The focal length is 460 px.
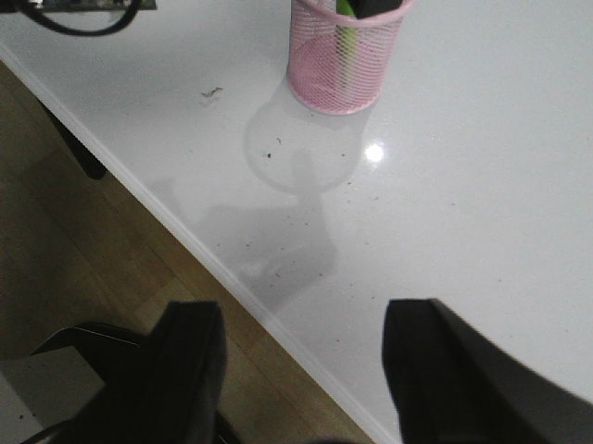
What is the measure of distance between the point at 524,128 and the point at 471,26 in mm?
112

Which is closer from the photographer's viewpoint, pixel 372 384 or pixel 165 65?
pixel 372 384

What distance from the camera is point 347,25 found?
0.282m

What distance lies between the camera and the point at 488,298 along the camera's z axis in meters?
0.316

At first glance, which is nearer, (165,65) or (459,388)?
(459,388)

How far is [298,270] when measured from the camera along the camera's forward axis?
31.8 cm

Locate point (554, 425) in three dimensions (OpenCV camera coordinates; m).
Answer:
(0.038, 0.031, 0.067)

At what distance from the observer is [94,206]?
3.880 feet

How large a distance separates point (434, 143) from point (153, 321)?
0.889 meters

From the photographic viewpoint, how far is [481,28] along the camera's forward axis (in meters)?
0.417

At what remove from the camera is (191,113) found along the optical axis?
14.48 inches

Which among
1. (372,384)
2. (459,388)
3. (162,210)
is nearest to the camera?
(459,388)

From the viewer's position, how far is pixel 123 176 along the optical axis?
0.344 m

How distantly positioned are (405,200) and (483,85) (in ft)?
0.438

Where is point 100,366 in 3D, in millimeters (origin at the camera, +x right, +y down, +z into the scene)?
(-404, 326, 963)

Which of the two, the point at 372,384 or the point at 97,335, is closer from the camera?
the point at 372,384

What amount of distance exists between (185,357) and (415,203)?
11.04 inches

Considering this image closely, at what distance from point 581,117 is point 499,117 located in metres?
0.068

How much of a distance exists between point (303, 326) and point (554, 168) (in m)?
0.233

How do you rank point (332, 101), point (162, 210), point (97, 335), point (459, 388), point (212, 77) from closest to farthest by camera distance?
point (459, 388), point (162, 210), point (332, 101), point (212, 77), point (97, 335)

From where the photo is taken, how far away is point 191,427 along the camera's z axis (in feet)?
0.250

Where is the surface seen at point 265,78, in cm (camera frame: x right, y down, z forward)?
(-2.4, -11.2, 38.5)

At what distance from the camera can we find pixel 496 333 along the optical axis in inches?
12.04
